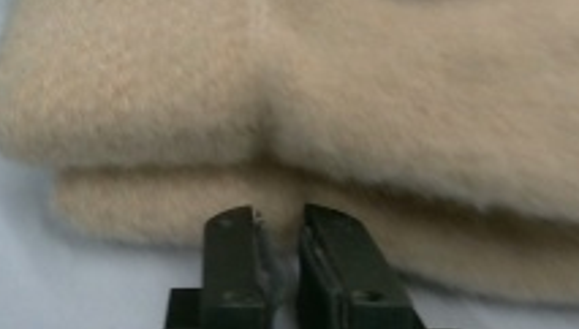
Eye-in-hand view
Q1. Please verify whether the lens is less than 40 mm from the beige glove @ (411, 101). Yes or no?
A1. No.

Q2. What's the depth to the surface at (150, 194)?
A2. 97 mm, roughly.

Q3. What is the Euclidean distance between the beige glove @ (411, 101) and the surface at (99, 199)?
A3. About 53 mm, straight-line.

